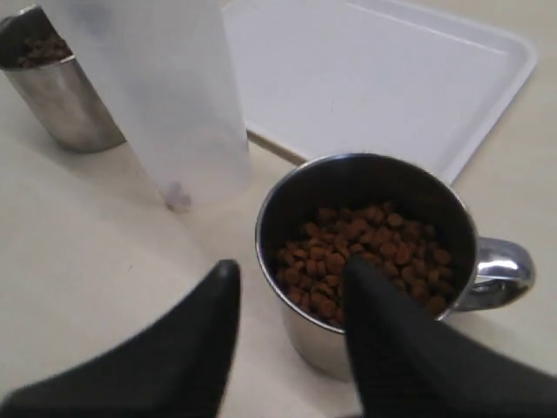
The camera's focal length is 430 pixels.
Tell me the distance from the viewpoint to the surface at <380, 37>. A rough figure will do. Around 40 centimeters
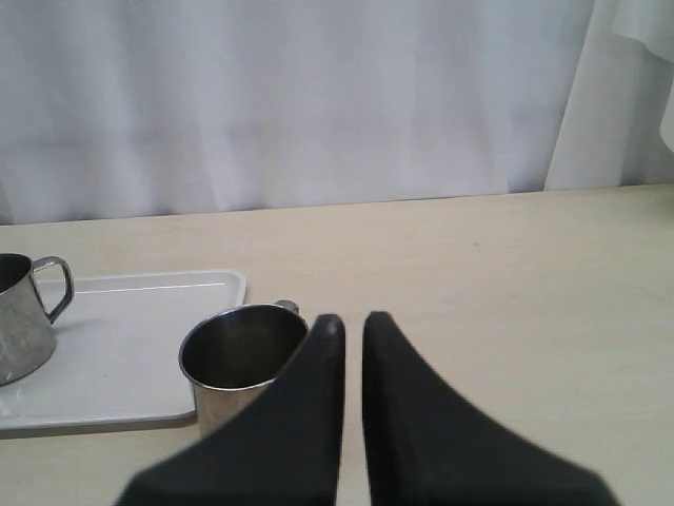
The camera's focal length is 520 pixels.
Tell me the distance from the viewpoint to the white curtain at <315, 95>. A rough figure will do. Around 67 centimeters
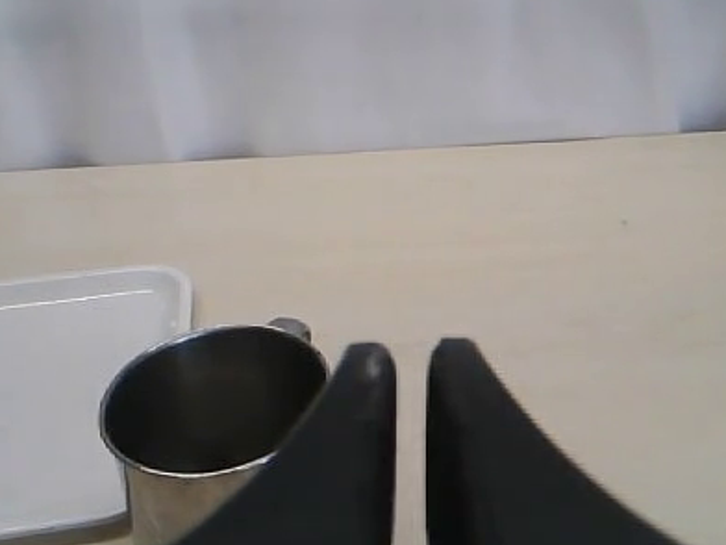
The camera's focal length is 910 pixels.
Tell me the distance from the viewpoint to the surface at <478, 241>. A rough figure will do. Around 61 centimeters
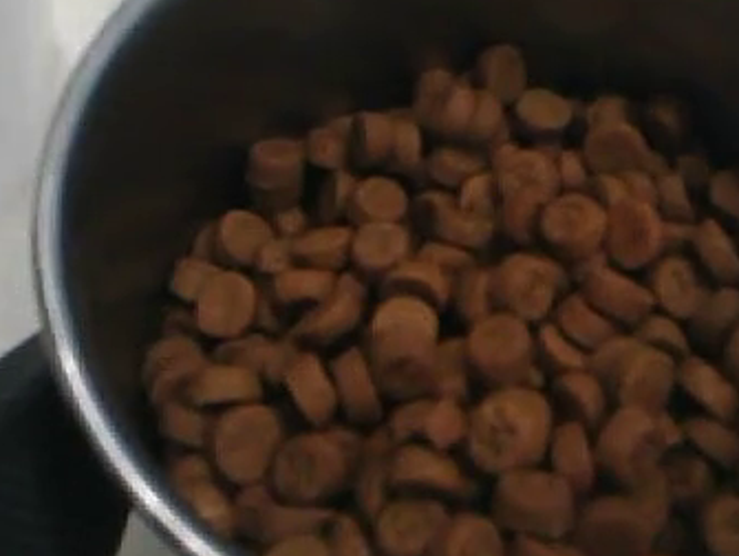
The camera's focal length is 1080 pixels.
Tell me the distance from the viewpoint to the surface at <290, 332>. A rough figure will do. Around 12 centimeters
